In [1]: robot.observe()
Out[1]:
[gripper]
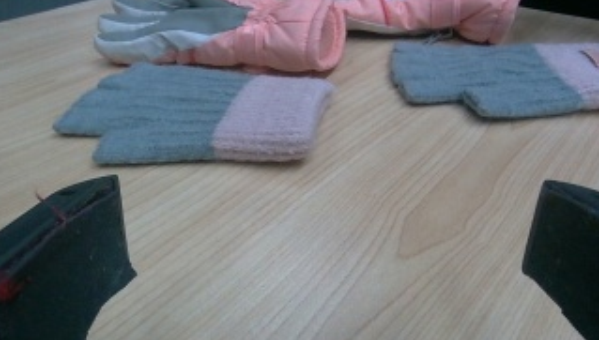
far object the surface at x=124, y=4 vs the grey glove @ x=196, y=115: surface at x=124, y=4
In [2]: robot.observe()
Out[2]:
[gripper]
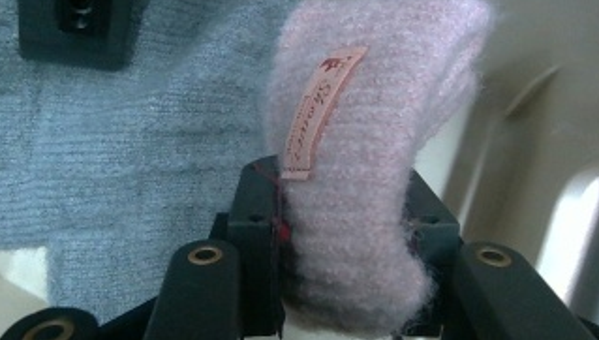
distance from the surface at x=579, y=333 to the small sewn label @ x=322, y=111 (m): 0.054
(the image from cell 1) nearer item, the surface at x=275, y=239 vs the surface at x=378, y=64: surface at x=275, y=239
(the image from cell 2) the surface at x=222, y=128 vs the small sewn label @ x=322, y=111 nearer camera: small sewn label @ x=322, y=111
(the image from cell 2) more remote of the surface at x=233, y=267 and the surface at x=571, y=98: surface at x=571, y=98
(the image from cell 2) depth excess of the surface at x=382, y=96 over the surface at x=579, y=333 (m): 0.024
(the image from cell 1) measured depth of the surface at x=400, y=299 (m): 0.149
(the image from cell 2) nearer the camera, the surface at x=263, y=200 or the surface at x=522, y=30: surface at x=263, y=200
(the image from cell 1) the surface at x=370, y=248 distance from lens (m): 0.169
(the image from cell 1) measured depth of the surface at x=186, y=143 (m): 0.213
